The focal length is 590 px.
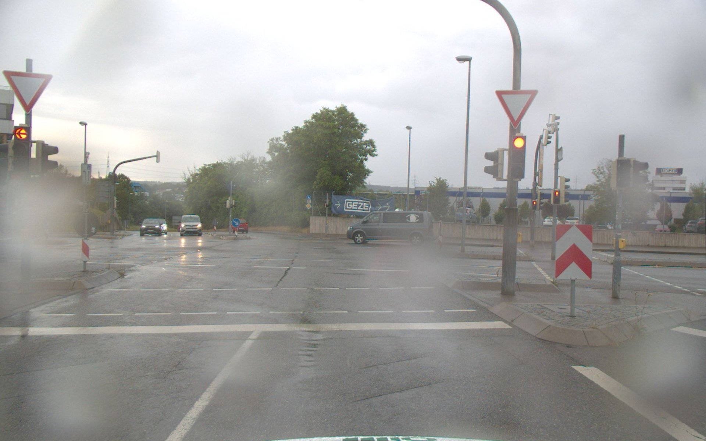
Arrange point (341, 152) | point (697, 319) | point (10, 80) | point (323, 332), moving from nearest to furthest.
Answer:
1. point (323, 332)
2. point (697, 319)
3. point (10, 80)
4. point (341, 152)

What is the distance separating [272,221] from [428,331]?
222 ft

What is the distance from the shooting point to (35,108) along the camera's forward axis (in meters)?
11.3

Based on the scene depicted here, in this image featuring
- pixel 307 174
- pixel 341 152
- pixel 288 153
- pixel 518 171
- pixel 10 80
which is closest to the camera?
pixel 518 171

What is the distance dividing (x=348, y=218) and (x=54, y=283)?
3806 cm

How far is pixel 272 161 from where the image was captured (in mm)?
71588

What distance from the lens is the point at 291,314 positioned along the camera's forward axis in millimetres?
9206

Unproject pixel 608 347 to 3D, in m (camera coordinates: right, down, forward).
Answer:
(3.33, 1.66, 7.92)

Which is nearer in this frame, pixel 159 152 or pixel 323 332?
pixel 323 332

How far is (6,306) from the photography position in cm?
1008

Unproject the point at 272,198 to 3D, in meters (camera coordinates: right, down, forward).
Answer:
(-11.16, -2.28, 76.54)

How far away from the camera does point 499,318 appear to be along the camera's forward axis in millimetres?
8785

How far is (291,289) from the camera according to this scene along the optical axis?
488 inches

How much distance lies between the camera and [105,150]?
11784mm

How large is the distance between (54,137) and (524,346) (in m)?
9.20

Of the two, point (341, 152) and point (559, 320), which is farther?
point (341, 152)

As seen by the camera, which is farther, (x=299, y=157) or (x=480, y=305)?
(x=299, y=157)

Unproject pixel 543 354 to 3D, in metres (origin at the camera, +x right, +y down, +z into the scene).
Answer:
(2.58, 1.83, 8.30)

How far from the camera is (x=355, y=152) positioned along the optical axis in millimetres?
54018

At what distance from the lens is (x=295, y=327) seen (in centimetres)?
814

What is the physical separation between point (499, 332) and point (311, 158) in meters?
50.6

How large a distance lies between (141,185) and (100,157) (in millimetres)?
3064

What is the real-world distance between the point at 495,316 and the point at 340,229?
41617 millimetres
